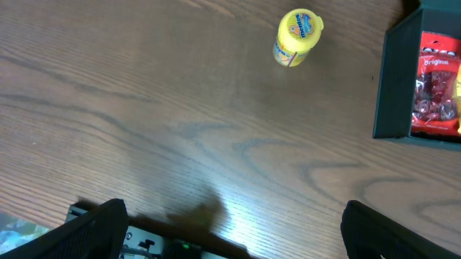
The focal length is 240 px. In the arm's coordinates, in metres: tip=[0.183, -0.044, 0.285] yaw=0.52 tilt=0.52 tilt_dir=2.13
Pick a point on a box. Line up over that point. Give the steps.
Box: pixel (436, 18)
Where the gripper would land: (235, 161)
Gap right in the image: about 0.286 m
Gap up in the image: about 0.210 m
Image right, in the arm's axes = (cos(yaw), sin(yaw)) = (cos(0.52), sin(0.52)) = (0.868, 0.497)
Image up, in the arm's axes = (-sin(yaw), cos(yaw)) = (-0.497, 0.868)
Move = gap right * image right + gap up * image up = 0.286 * (0.868, 0.497) + 0.210 * (-0.497, 0.868) = (0.144, 0.324) m
New position = tip + move = (0.183, -0.044) + (0.144, 0.324) = (0.327, 0.280) m
Distance to move = sqrt(0.144^2 + 0.324^2) = 0.355 m
Lined up before the move (within 0.02 m)? 0.355 >= 0.02, so no
